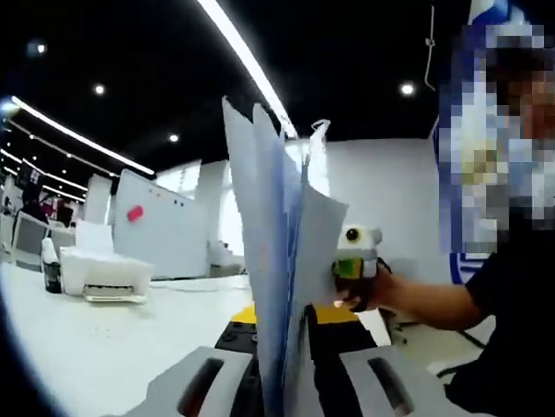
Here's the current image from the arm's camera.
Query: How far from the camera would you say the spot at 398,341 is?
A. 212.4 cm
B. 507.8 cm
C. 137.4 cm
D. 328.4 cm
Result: C
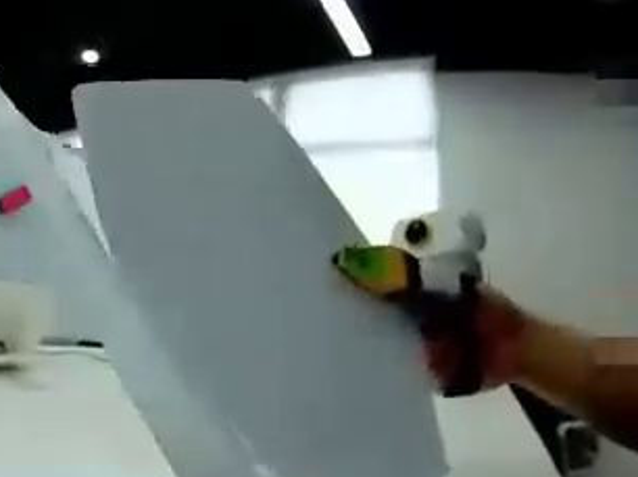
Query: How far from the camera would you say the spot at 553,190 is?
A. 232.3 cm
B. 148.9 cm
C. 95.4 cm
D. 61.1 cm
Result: A
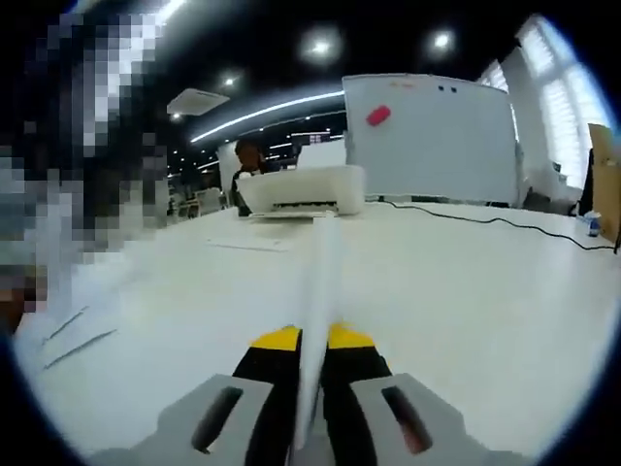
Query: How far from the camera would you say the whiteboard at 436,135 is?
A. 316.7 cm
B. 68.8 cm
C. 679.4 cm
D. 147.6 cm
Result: B
